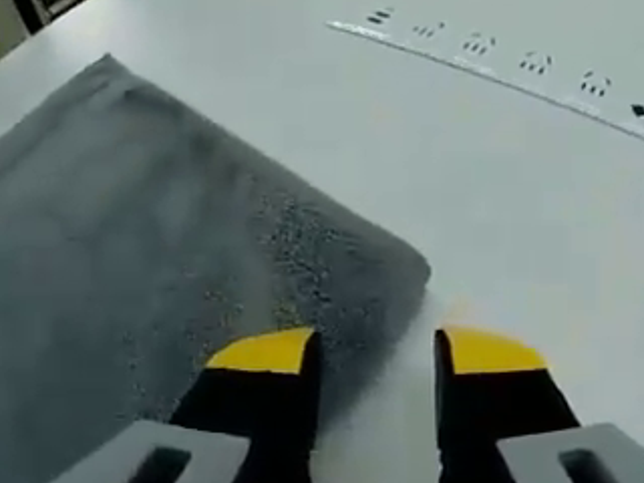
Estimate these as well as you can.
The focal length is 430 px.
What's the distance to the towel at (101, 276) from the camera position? ~20.1 cm
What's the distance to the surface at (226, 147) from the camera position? ~23.0 cm
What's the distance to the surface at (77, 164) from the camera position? ~25.9 cm
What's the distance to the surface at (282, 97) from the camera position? ~25.3 cm
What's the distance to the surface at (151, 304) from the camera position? ~18.5 cm
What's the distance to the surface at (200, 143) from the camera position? ~23.8 cm
